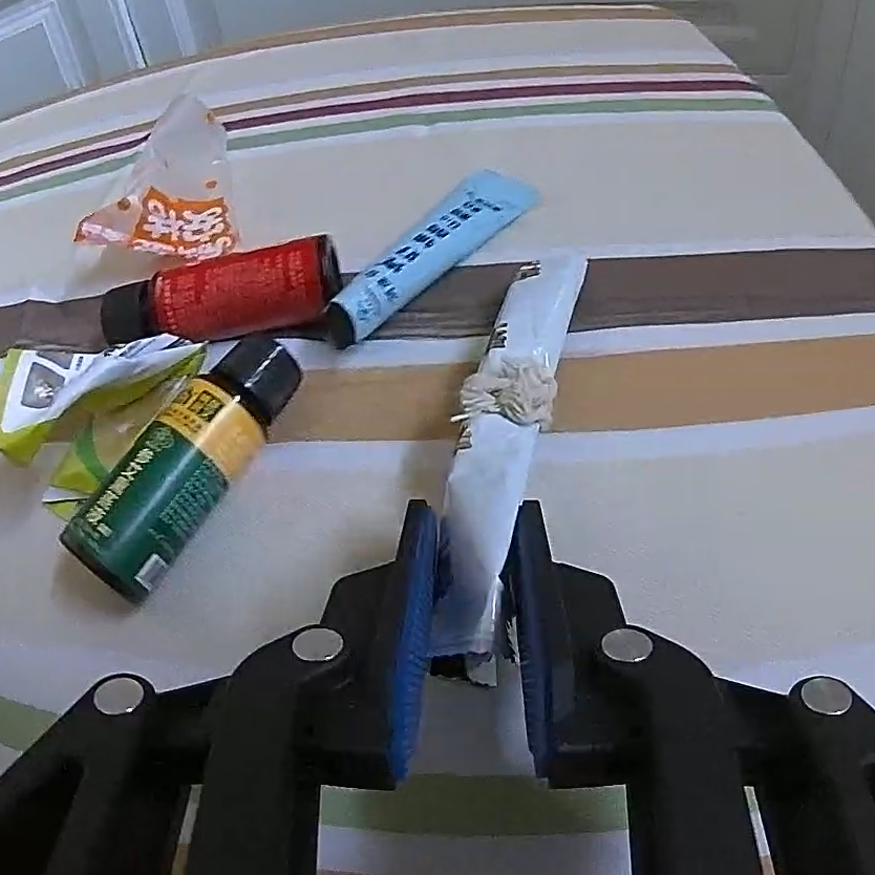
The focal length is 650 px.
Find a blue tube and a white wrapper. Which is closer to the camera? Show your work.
Blue tube: pixel (487, 204), depth ≈ 20.0 cm
White wrapper: pixel (505, 398), depth ≈ 14.1 cm
Comparison: 14.1 < 20.0
Closer: white wrapper
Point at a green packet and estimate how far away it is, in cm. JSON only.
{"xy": [44, 383], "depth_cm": 12.8}
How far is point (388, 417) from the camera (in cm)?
15.6
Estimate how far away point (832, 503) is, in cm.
12.8
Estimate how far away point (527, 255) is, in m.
0.19
